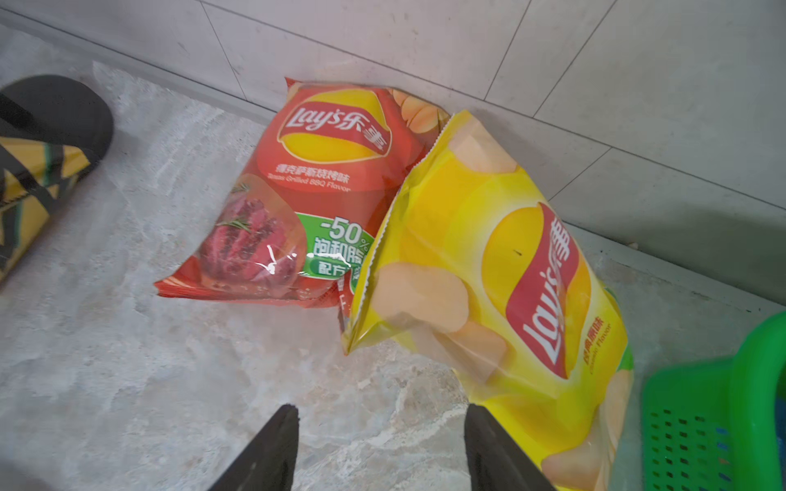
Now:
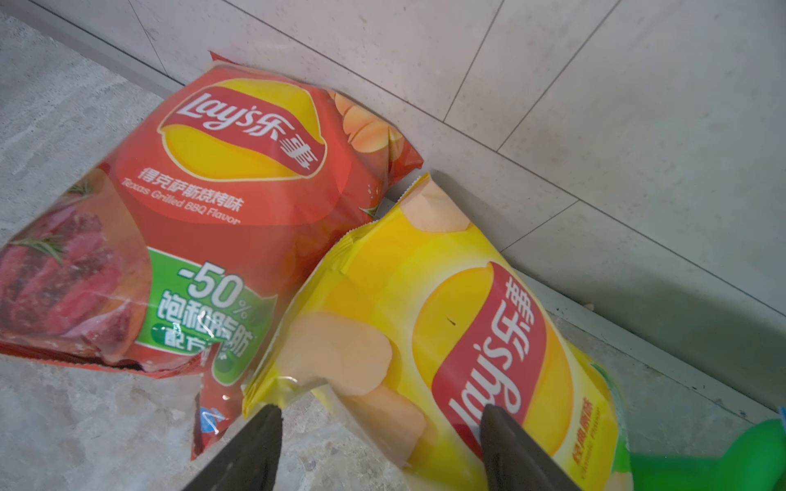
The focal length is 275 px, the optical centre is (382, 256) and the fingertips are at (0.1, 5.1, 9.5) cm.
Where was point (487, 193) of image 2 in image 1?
[526, 154]
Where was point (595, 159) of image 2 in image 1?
[622, 110]
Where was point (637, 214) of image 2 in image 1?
[667, 151]
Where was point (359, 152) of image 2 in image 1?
[416, 133]
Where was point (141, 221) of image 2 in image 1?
[286, 197]
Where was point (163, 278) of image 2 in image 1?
[312, 230]
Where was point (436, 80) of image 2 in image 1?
[476, 68]
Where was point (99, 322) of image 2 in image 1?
[277, 264]
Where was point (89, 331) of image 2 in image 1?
[271, 271]
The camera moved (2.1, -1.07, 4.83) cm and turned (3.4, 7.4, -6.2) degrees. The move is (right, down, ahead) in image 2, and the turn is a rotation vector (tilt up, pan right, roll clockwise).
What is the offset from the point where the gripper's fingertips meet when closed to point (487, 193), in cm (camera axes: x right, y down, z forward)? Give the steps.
Match in image 1: (526, 154)
Lens distortion: small
Without the rotation = (526, 154) rotated by (-3.4, -7.4, 6.2) degrees = (490, 190)
Shift in x = 490 - 487 = 3 px, too small to triangulate
Estimated depth: about 19.2 cm
Right of the camera: about 7.3 cm
Down from the camera: about -4.1 cm
From the fingertips = (right, down, depth) - fingertips = (7.3, -4.1, 19.2) - (0.1, 5.1, 9.5) = (7.2, -9.2, 9.7) cm
If I closed now, would that point be between the fingertips? no
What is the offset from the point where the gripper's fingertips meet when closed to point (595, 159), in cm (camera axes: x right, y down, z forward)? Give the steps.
Match in image 1: (622, 110)
Lens distortion: small
Without the rotation = (622, 110) rotated by (-3.4, -7.4, 6.2) degrees = (572, 164)
Shift in x = 572 - 595 = -23 px
Pixels from centre = 572 - 382 = 190 px
Depth = (focal length * move right - pixels from centre * move ahead) / shift = (275 * 2.1 - 190 * 4.83) / (-23) = (577.5 - 917.7) / (-23) = -340.2 / (-23) = 14.8 cm
Right of the camera: about 11.5 cm
Down from the camera: about -4.9 cm
From the fingertips = (right, down, depth) - fingertips = (11.5, -4.9, 14.8) - (0.1, 5.1, 9.5) = (11.4, -10.0, 5.3) cm
If I closed now, would that point be between the fingertips? no
